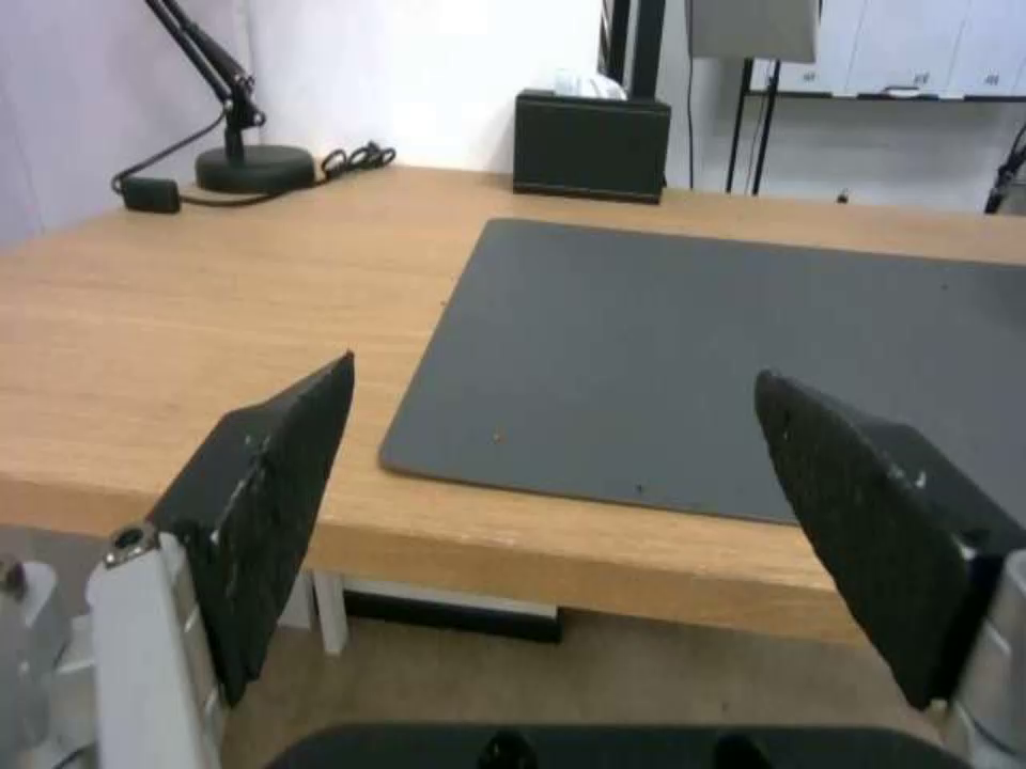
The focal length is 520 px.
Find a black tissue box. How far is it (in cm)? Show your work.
Position in the image: (591, 145)
Endpoints: (514, 140), (667, 153)
Span in the image = √((667 - 514)² + (153 - 140)²) = 154 px
Real span ≈ 19.7 cm
Depth = focal length · real span / span in the image = 520 · 19.7 / 154 = 66.5 cm
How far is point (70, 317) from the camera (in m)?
0.355
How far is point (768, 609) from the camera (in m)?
0.217
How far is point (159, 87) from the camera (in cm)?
79.3
